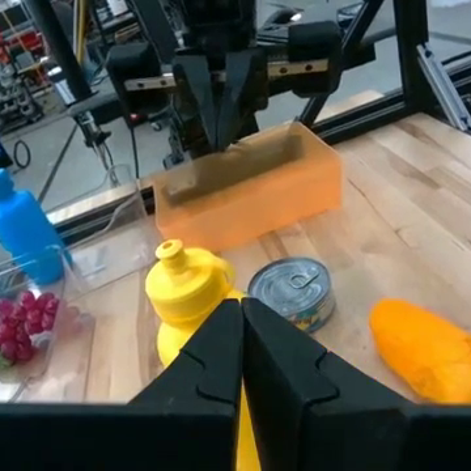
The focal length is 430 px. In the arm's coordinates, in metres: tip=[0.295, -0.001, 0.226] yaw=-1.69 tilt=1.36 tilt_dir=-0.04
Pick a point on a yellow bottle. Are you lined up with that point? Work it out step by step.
Yellow bottle: at (191, 275)
Spot straight below the gripper: below the image
Gap right in the image ≈ -0.043 m
Gap up in the image ≈ 0.113 m
Image right, in the arm's axes = (cos(yaw), sin(yaw)) = (cos(-1.69), sin(-1.69)) = (-0.119, -0.993)
Image up, in the arm's axes = (-sin(yaw), cos(yaw)) = (0.993, -0.119)
Move = gap right × image right + gap up × image up = -0.043 × (-0.119, -0.993) + 0.113 × (0.993, -0.119) = (0.117, 0.029) m
New position = tip + move = (0.295, -0.001) + (0.117, 0.029) = (0.412, 0.028) m
Distance to move = √(0.117² + 0.029²) = 0.121 m
Lined up (within 0.02 m)? 0.121 ≥ 0.02, so no
